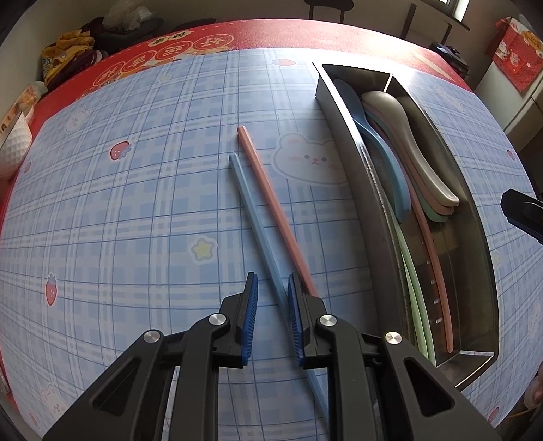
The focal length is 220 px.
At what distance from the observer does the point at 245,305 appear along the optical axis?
0.088 meters

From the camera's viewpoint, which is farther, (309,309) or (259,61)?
(259,61)

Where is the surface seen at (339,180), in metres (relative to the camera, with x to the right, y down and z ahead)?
(0.051, -0.031, 0.157)

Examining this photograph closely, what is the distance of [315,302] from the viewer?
3.62 inches

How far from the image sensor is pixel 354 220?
145mm

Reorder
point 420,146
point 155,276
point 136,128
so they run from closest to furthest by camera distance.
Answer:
point 155,276 → point 420,146 → point 136,128

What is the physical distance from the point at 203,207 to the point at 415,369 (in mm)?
150

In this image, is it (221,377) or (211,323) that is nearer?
(211,323)

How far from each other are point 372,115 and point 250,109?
0.115 m

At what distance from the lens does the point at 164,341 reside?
6.4cm

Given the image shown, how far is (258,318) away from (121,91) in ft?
1.104

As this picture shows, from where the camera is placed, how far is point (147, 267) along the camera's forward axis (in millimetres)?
130

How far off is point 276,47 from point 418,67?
280 mm

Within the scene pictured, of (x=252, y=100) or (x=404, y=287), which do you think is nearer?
(x=404, y=287)

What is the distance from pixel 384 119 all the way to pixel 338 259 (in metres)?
0.133

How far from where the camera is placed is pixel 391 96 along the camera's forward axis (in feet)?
0.531

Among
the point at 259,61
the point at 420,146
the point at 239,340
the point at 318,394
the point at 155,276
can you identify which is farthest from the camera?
the point at 259,61

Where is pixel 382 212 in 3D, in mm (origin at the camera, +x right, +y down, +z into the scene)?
(59, -4, 104)

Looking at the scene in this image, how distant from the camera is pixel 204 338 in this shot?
0.215 feet

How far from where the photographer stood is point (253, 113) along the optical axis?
0.605ft

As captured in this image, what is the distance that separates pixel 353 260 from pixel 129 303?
15.6 centimetres

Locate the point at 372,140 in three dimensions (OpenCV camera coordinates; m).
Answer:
(0.080, -0.064, 0.151)

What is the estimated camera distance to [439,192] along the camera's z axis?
123 millimetres
